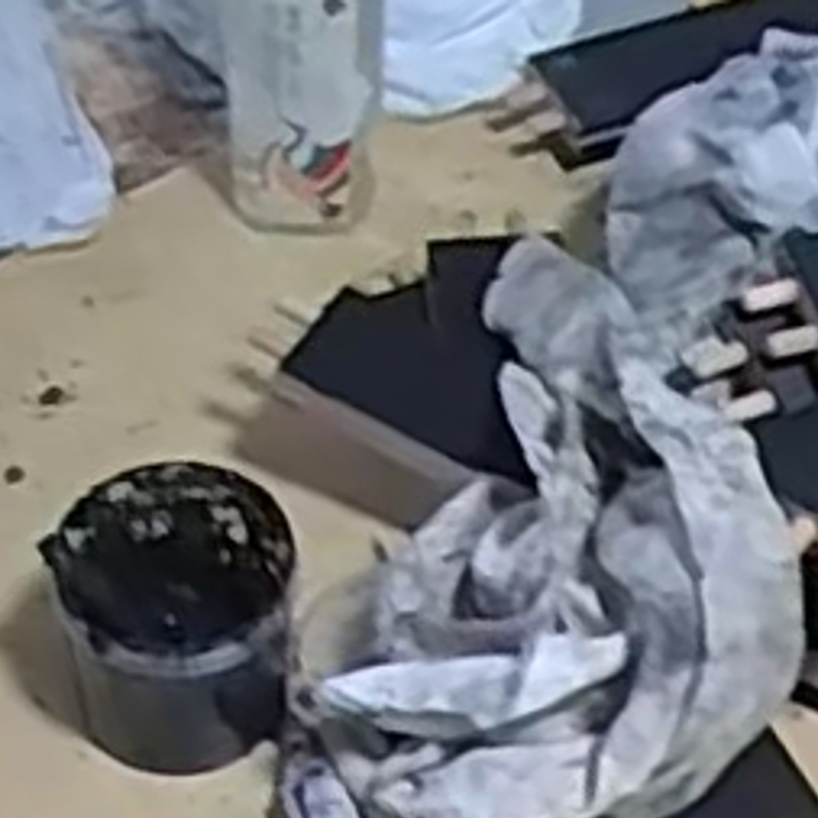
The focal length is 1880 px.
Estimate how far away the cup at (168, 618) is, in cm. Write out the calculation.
Endpoints: (168, 460), (168, 775)
Actual span ≈ 10.7 cm
Apparent span = 775 − 460 = 315 px
Distance = focal length × actual span / apparent span = 1880 × 10.7 / 315 = 63.9 cm
